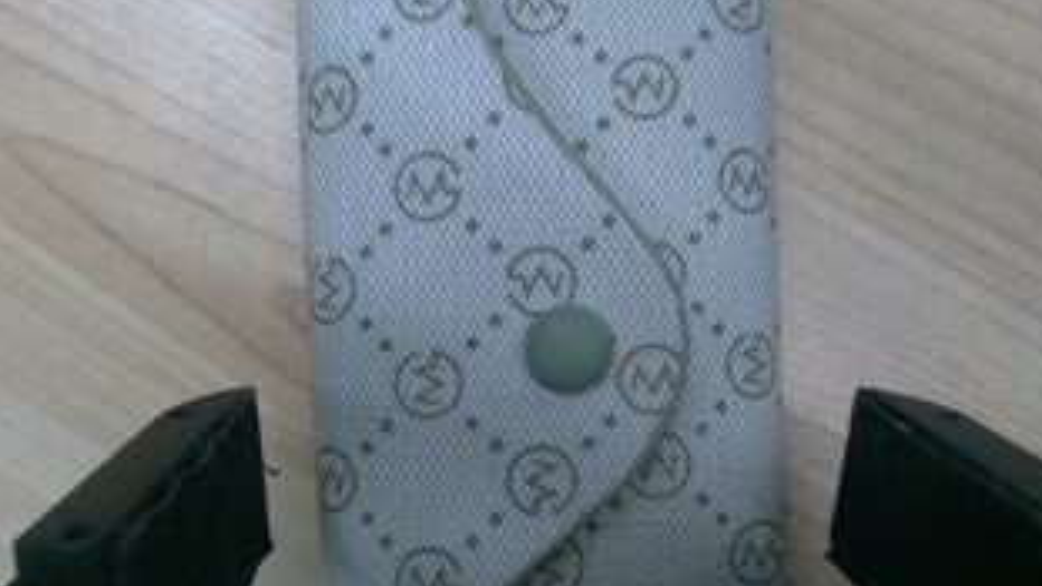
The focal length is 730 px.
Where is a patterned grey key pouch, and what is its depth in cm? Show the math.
Position in the image: (544, 286)
Opposite edges: (313, 343), (775, 327)
Size in the image = √((775 - 313)² + (343 - 327)²) = 462 px
Real size ≈ 6.0 cm
Distance = focal length × real size / size in the image = 730 × 6.0 / 462 = 9.5 cm
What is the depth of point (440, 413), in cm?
8.9
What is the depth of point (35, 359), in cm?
11.4
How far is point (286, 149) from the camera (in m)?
0.11
